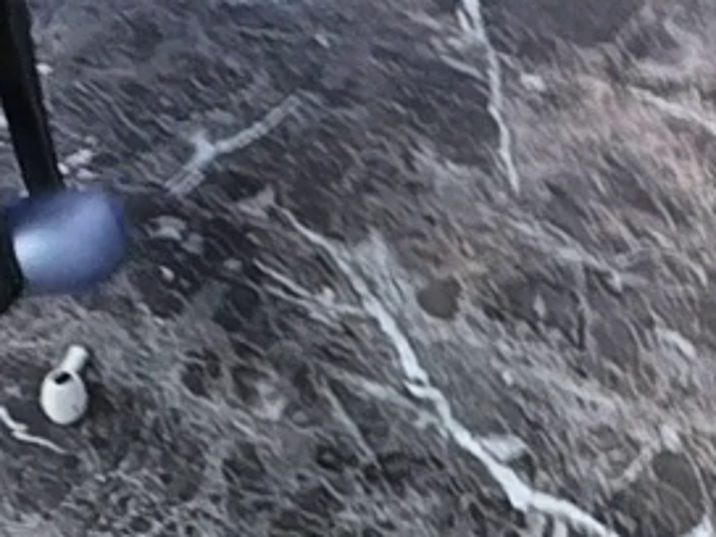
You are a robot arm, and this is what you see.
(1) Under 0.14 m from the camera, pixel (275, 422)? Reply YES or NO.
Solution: NO
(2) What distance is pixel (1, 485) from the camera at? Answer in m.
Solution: about 0.282 m
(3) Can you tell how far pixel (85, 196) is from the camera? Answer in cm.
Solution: about 22.4 cm
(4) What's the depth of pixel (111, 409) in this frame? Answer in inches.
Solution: about 11.6 in
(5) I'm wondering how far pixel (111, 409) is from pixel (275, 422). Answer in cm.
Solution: about 5.8 cm
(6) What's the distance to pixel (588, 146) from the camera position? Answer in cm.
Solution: about 34.0 cm
